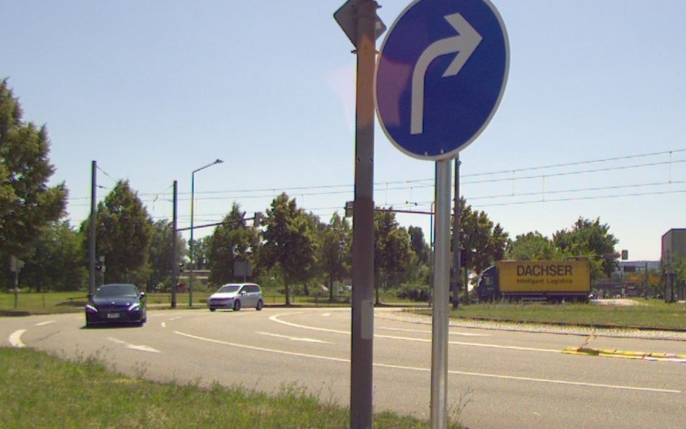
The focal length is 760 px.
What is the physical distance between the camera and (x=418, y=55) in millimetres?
2906

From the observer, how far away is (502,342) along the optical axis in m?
16.5

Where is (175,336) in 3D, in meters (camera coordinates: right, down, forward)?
(-4.14, 2.94, 18.98)

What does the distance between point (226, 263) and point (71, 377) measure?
6060 cm

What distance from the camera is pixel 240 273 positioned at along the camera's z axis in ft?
231

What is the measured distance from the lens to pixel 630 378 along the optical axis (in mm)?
10766

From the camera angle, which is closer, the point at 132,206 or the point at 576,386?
the point at 576,386

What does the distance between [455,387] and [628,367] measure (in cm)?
356

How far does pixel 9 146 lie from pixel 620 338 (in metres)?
35.3

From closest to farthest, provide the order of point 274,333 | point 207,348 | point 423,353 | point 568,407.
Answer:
point 568,407, point 423,353, point 207,348, point 274,333

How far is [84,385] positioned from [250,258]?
169ft

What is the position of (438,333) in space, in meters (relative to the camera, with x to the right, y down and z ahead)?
(2.47, 2.93, 19.20)

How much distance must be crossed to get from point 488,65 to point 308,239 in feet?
200

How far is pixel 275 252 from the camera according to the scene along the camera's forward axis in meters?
64.2

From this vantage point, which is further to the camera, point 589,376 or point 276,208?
point 276,208

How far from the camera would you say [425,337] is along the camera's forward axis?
18.2m

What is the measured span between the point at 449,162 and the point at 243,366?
36.3 feet

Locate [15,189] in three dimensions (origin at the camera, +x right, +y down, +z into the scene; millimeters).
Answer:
(-15479, -1091, 37011)

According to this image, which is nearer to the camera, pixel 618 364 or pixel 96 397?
pixel 96 397

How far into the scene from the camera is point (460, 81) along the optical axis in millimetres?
2705

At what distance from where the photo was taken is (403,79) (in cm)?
291

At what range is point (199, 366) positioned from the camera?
1313 cm

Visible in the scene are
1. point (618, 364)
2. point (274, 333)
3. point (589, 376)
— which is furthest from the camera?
point (274, 333)
